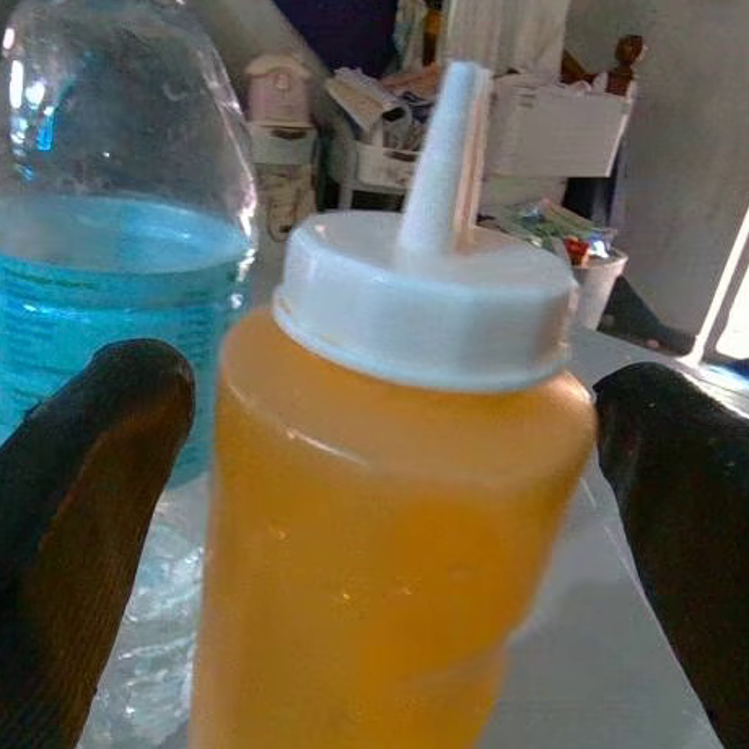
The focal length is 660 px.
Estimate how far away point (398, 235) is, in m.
0.078
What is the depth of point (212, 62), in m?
0.142
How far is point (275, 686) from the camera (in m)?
0.097
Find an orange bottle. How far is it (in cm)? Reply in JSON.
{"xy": [406, 425], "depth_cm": 7.3}
